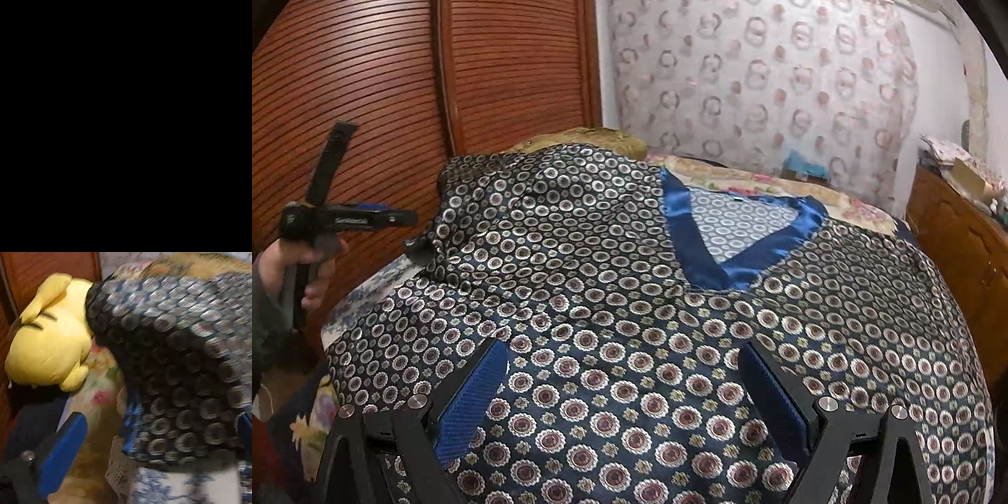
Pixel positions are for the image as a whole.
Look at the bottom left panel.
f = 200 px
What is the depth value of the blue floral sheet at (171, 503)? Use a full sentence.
The blue floral sheet at (171, 503) appears at a camera distance of 12 cm.

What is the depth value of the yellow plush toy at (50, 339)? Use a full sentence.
The yellow plush toy at (50, 339) appears at a camera distance of 44 cm.

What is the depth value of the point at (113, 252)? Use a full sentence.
The point at (113, 252) appears at a camera distance of 178 cm.

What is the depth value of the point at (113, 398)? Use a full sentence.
The point at (113, 398) appears at a camera distance of 45 cm.

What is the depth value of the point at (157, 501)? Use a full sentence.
The point at (157, 501) appears at a camera distance of 12 cm.

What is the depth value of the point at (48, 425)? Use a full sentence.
The point at (48, 425) appears at a camera distance of 44 cm.

